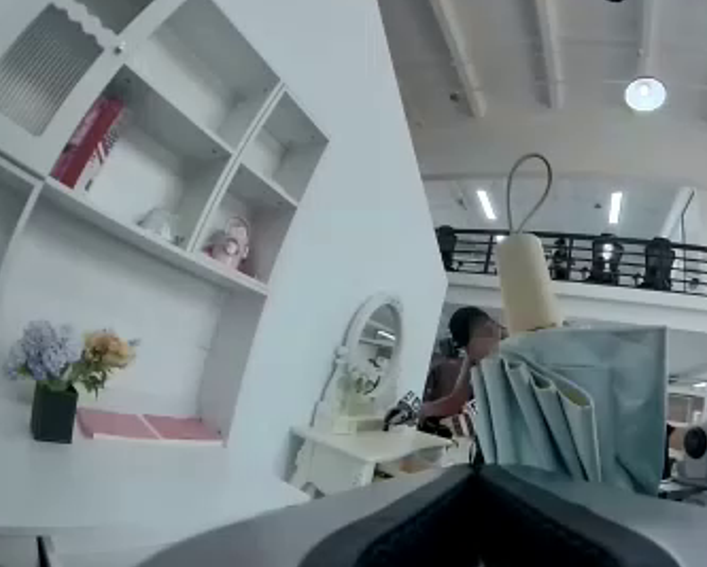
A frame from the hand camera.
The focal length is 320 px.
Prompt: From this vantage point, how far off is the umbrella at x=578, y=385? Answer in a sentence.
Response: It's roughly 0.09 meters from the lens.

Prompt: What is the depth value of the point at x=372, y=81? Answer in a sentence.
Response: Its depth is about 1.74 meters.

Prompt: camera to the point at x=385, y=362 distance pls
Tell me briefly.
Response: Depth: 2.03 meters.

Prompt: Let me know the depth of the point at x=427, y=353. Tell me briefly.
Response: Approximately 2.57 meters.

